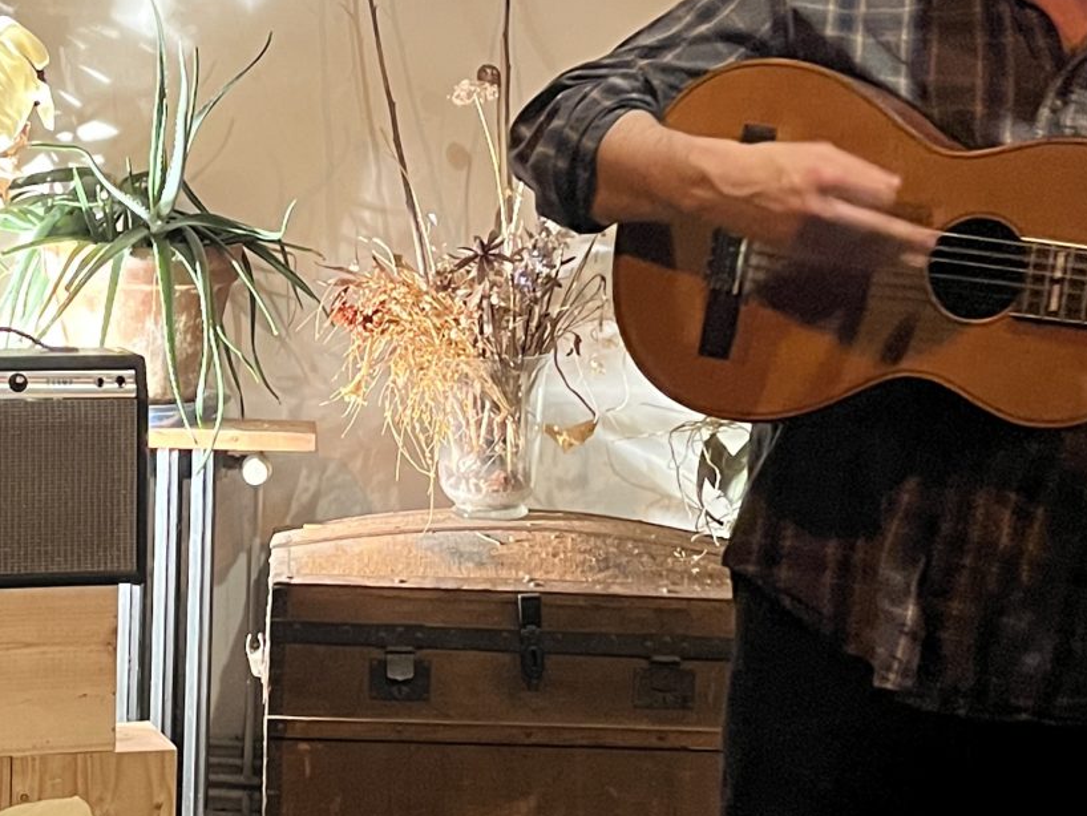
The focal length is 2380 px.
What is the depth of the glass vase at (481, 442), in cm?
380.7
